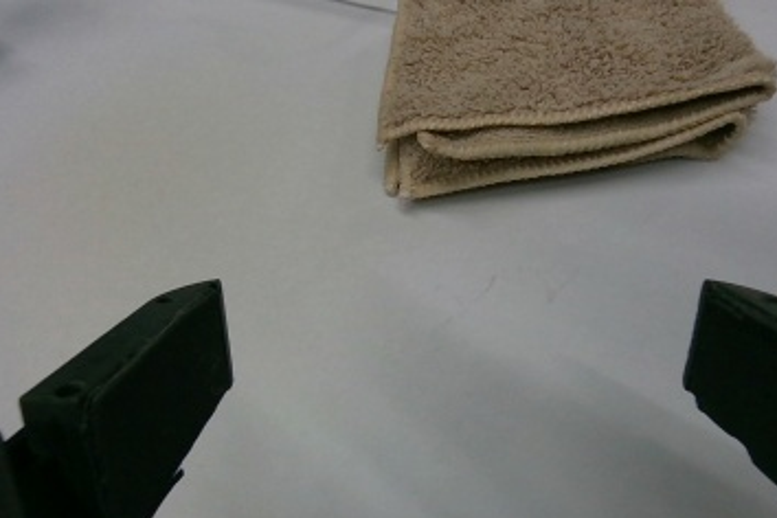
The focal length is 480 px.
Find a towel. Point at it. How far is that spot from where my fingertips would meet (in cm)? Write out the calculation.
Where the fingertips would meet: pixel (449, 290), depth ≈ 11.2 cm
Towel: pixel (562, 88), depth ≈ 16.7 cm
Ahead = object depth − fingertip depth = 16.7 − 11.2 = 5.5 cm
Right of the fingertips ≈ 4.4 cm
Down from the fingertips ≈ -6.8 cm
Distance = √(ahead² + right² + down²) = √(5.5² + 4.4² + (-6.8)²) = 9.8 cm
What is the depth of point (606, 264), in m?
0.145
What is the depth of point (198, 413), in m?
0.080
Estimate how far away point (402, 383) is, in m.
0.137
